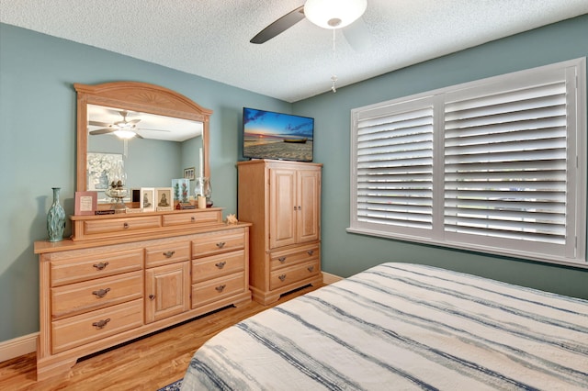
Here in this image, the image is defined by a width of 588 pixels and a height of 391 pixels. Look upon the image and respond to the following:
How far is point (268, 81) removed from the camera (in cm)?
318

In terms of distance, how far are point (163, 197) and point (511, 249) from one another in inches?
125

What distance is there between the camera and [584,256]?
1925 mm

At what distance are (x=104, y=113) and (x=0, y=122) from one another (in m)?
0.67

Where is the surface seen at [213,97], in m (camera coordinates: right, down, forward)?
(-0.95, -1.16, 3.19)

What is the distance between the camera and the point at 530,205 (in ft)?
6.93

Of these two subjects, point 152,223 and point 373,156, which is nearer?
point 152,223

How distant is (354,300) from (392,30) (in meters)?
2.05

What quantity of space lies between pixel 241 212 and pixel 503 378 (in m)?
2.83

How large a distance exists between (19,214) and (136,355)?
56.1 inches

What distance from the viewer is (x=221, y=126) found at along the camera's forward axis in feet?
10.8

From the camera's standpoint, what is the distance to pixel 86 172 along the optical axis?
7.72 ft

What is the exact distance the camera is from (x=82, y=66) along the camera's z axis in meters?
2.34

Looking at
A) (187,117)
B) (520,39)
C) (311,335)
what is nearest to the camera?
(311,335)

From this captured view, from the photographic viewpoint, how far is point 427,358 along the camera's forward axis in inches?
39.6

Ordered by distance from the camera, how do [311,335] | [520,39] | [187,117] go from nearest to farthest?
[311,335] → [520,39] → [187,117]

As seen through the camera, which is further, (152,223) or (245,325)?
(152,223)

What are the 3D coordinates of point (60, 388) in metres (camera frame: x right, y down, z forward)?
(-1.54, 1.27, 1.77)

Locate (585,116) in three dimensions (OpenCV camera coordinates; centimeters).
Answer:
(206, -56, 191)

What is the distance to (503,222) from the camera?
7.36 feet

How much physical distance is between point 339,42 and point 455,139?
53.5 inches

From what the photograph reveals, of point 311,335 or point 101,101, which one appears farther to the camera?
point 101,101

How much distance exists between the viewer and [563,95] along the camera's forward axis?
1.99m
